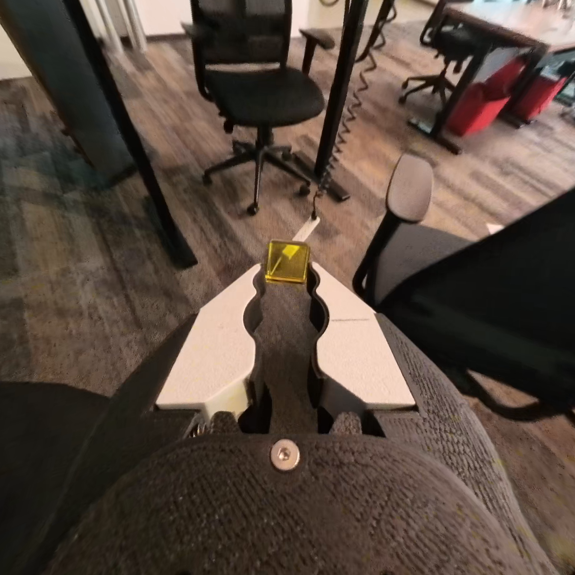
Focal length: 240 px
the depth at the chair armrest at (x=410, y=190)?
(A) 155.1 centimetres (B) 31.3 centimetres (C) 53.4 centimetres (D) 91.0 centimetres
(C) 53.4 centimetres
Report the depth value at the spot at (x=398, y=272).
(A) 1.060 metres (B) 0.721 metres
(B) 0.721 metres
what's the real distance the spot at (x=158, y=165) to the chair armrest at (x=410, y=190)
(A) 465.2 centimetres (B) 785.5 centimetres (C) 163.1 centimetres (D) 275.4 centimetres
(C) 163.1 centimetres
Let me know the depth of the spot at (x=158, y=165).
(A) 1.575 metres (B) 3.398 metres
(A) 1.575 metres
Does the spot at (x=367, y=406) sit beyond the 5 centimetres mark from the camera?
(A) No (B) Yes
(B) Yes
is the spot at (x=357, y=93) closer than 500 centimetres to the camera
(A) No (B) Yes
(B) Yes
